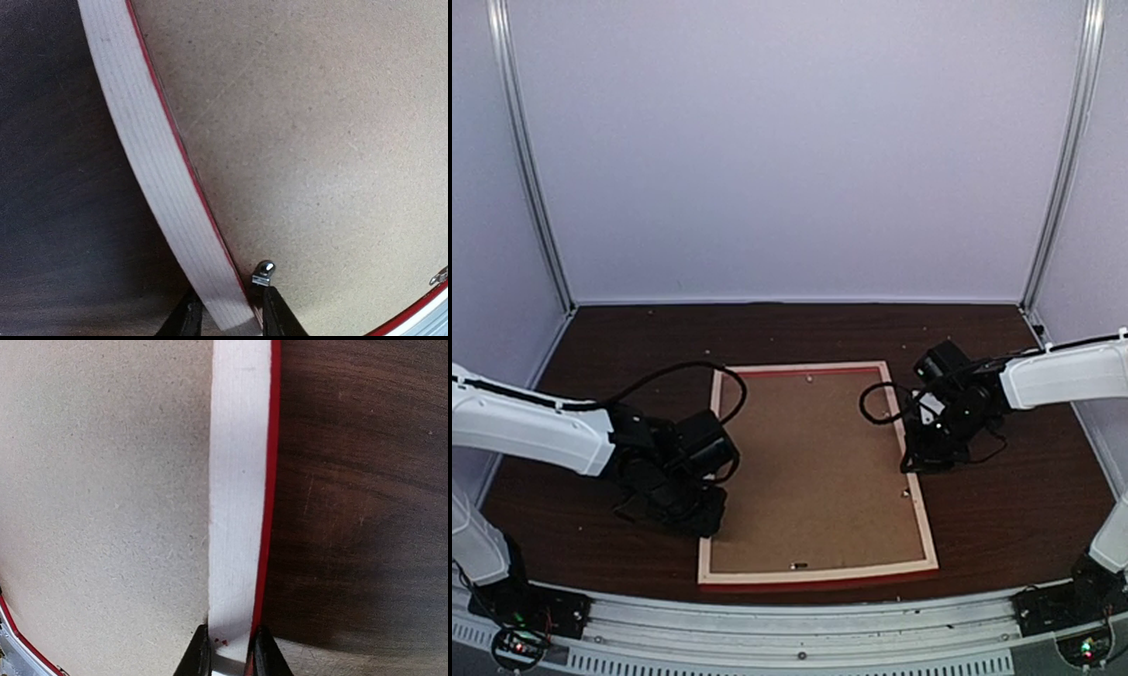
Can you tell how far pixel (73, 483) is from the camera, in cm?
10.2 centimetres
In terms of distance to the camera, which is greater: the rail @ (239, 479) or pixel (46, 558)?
pixel (46, 558)
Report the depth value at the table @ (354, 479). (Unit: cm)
6.9 centimetres
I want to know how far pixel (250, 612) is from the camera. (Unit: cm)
7.5 centimetres
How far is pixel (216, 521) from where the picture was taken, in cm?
7.0 centimetres
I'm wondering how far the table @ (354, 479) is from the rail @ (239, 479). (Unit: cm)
3.7 centimetres
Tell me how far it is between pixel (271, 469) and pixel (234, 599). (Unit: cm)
4.3 centimetres
